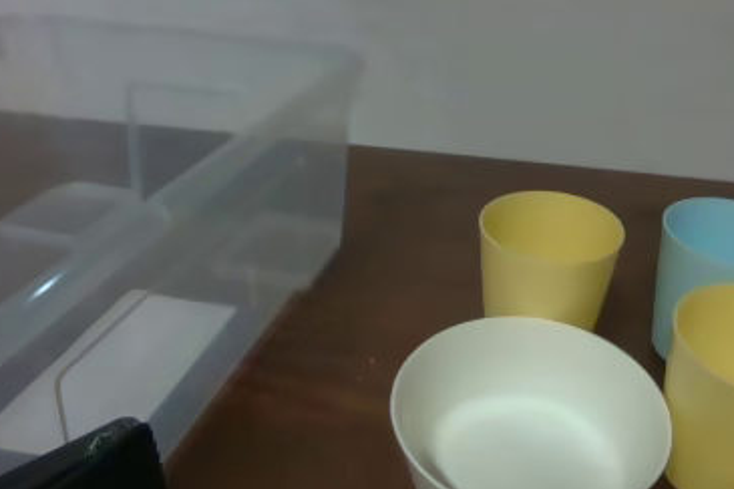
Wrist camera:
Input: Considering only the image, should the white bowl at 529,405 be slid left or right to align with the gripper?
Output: left
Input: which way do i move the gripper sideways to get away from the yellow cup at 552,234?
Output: left
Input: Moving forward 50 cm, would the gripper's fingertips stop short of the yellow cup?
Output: no
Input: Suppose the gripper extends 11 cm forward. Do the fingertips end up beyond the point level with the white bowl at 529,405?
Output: no
